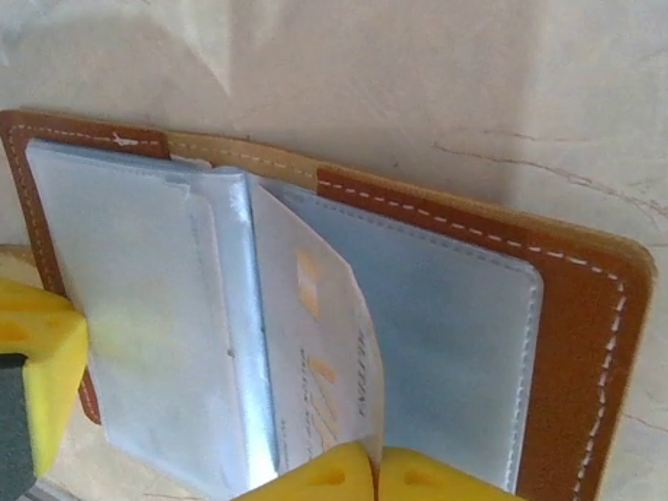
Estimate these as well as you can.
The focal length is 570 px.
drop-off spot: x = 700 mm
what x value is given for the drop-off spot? the drop-off spot is at x = 700 mm.
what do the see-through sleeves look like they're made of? they look like clear, flexible plastic.
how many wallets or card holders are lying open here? just one
Work out how far the spot at pixel (577, 317) is from the camera's viewpoint. (Unit: cm) Roughly is fine. The camera is 9 cm from the spot at pixel (577, 317).
Need the farther of the spot at pixel (260, 468) and the point at (323, 351) from the camera. It's the spot at pixel (260, 468).
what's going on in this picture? a brown stitched wallet or card holder lies open on a pale surface, with clear plastic sleeves, a card sticking up in the middle and yellow gripper parts at the edges.
